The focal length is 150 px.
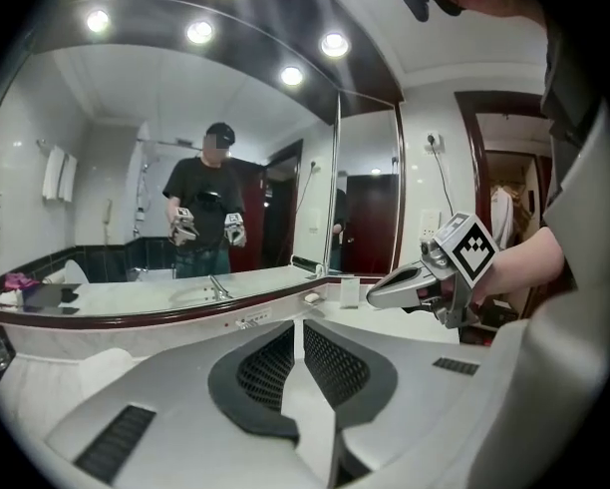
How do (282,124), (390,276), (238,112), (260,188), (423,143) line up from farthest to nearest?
(260,188), (282,124), (238,112), (423,143), (390,276)

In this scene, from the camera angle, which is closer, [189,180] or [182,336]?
[182,336]

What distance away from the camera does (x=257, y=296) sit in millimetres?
445

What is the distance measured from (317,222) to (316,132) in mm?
789

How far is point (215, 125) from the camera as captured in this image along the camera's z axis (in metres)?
0.706

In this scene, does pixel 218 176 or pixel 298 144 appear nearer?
pixel 218 176

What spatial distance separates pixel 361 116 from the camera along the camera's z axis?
2.857 feet

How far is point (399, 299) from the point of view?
184 millimetres

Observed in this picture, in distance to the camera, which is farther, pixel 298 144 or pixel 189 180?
pixel 298 144

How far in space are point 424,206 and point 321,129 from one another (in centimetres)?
98.5

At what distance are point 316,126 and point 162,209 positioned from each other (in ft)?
6.833

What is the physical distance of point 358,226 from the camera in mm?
1676

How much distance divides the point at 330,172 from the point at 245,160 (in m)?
1.238

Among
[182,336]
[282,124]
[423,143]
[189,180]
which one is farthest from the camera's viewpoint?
[282,124]

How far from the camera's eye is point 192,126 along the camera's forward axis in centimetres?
107.4

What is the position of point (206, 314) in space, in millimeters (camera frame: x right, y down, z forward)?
(-257, 187, 329)

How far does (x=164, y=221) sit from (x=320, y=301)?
2231 millimetres

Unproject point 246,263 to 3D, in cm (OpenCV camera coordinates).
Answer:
(-73.5, 24.7, 180.4)

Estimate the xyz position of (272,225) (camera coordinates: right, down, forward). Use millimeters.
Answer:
(-411, -249, 1867)

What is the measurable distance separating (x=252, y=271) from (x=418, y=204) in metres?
1.115

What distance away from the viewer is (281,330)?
90 millimetres

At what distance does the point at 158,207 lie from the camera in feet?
4.708

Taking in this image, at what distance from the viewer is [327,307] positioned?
2.130ft
